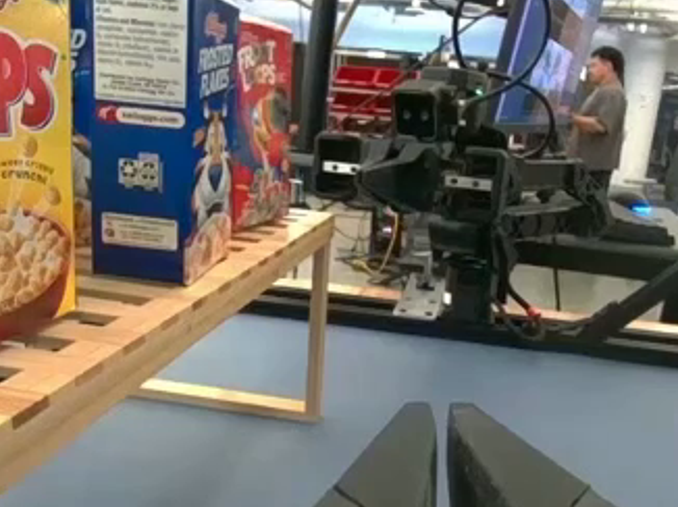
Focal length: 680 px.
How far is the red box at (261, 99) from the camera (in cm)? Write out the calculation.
Real size ≈ 11.2 cm
Endpoints: (260, 223), (263, 22)
Size in pixels = √((263 - 260)² + (223 - 22)²) = 201 px
Depth = focal length × real size / size in pixels = 680 × 11.2 / 201 = 37.9 cm
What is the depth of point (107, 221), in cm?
27.7
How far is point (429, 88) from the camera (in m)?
0.603
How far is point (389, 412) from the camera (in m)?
0.568
